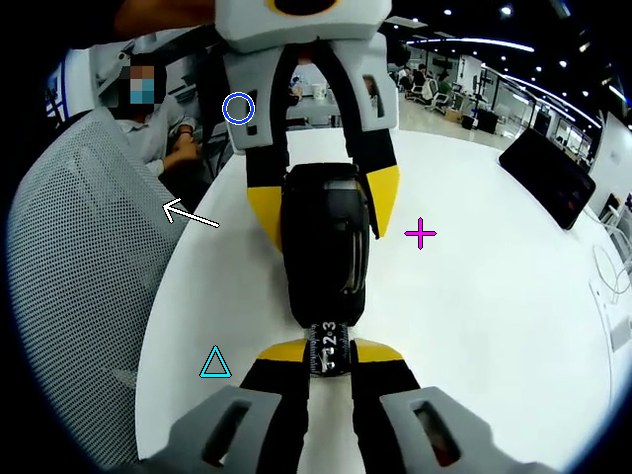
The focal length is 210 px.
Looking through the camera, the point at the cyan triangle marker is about 11.6 cm away.
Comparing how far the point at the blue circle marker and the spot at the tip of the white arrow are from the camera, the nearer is the point at the blue circle marker.
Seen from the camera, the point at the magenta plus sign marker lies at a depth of 19.2 cm.
